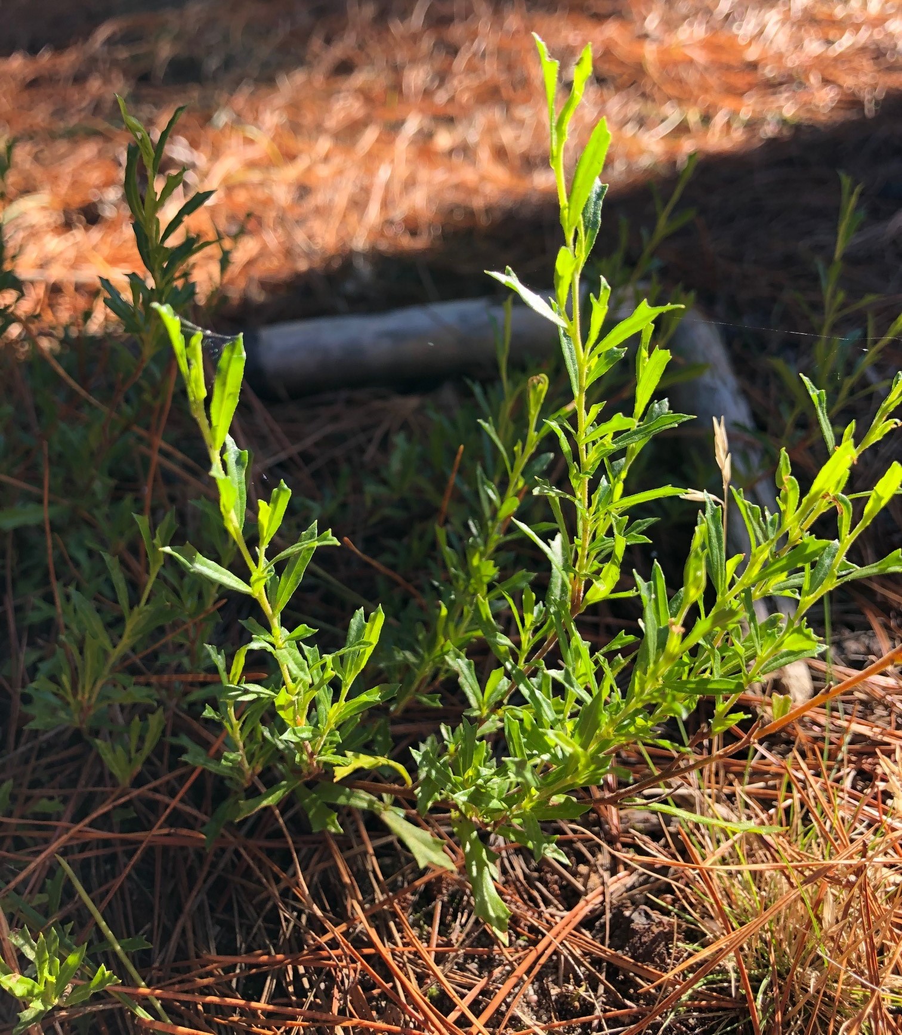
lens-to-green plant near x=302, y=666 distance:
39.1 cm
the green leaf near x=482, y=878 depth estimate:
41.5 cm
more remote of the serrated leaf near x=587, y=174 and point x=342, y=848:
point x=342, y=848
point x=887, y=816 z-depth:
45.8 cm
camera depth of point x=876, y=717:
50.7 cm
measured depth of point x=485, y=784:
40.6 cm
